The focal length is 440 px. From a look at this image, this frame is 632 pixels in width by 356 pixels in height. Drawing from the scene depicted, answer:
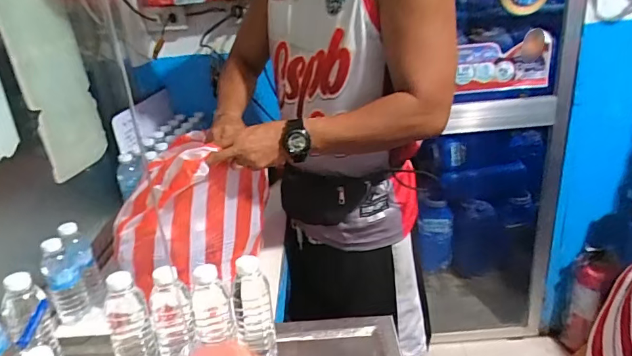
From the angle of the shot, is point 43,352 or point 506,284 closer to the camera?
point 43,352

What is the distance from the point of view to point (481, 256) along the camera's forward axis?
2230mm

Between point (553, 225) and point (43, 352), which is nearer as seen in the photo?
point (43, 352)

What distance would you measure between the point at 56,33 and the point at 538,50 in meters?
1.362

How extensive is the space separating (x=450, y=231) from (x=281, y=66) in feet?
5.129

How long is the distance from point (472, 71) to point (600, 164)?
591 mm

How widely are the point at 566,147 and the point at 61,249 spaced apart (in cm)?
152.9

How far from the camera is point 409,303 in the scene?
1044 millimetres

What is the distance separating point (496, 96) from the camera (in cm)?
144.9

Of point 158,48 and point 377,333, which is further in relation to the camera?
point 158,48

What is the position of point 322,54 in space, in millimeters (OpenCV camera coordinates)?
(12, -238, 850)

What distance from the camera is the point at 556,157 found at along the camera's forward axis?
154.9cm

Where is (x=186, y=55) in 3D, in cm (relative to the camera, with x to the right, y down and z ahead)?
(-39.2, -37.0, 133.8)

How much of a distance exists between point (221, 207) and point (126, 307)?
0.844ft

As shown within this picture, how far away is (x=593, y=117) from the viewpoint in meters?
1.474

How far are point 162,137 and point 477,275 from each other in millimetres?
1692

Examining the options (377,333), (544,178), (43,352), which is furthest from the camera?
(544,178)

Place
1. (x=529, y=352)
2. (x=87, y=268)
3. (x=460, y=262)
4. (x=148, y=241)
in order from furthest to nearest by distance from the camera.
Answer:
(x=460, y=262) > (x=529, y=352) > (x=87, y=268) > (x=148, y=241)

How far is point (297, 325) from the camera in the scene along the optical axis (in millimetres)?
734

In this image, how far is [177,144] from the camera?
104.1 cm

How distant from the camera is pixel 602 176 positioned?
60.95 inches

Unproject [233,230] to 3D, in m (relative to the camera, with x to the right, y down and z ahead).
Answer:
(-0.160, 0.101, 0.859)

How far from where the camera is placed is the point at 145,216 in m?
0.773
